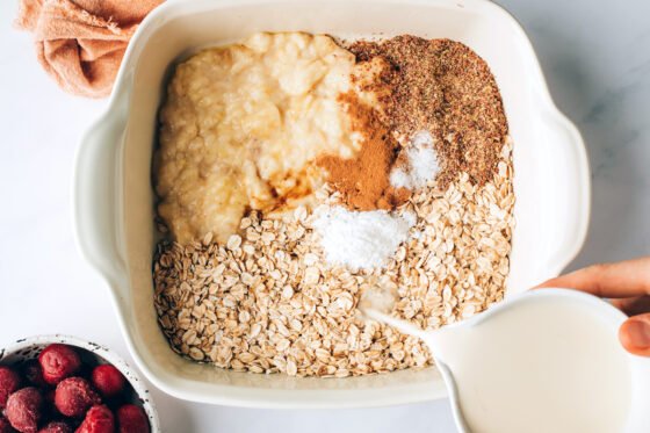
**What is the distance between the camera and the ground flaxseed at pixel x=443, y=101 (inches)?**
22.2 inches

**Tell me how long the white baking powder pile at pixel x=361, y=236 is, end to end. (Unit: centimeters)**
4.7 centimeters

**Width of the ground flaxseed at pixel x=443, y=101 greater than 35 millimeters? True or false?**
true

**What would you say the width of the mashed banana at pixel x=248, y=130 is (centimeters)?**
9.8 centimeters

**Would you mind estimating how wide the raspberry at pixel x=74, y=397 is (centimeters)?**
2.0 centimeters

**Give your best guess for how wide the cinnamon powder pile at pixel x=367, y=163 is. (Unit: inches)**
1.6 inches

